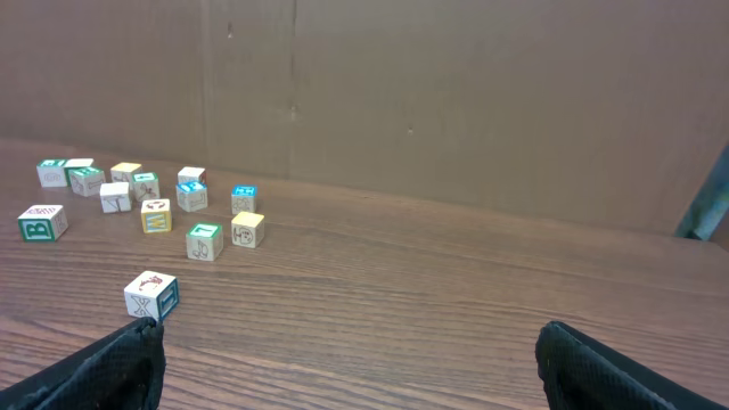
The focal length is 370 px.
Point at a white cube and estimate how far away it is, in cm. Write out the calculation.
Pixel: (115, 191)
Edge pixels: (114, 182), (116, 211)
Apparent size = sqrt((116 - 114)**2 + (211 - 182)**2) = 29 px
Actual size ~ 3.7 cm
Distance = focal length * actual size / apparent size = 370 * 3.7 / 29 = 47.2 cm
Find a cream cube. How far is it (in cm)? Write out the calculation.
Pixel: (203, 238)
Edge pixels: (204, 223), (204, 260)
Apparent size = 260 - 223 = 37 px
Actual size ~ 4.1 cm
Distance = focal length * actual size / apparent size = 370 * 4.1 / 37 = 41.0 cm
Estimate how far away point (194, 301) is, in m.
0.354
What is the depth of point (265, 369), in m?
0.296
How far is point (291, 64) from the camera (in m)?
0.571
